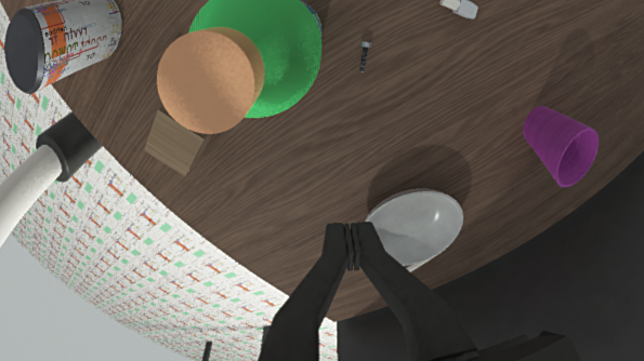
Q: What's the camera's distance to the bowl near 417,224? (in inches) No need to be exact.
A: 13 in from the camera.
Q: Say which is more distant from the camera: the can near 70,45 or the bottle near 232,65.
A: The can is the farther one.
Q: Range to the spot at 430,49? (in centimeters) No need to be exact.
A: The depth is 20 cm.
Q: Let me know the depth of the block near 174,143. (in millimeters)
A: The block near 174,143 sits about 207 mm away.
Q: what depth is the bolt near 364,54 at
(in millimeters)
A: Roughly 205 mm.
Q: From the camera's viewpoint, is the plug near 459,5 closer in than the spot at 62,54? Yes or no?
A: No.
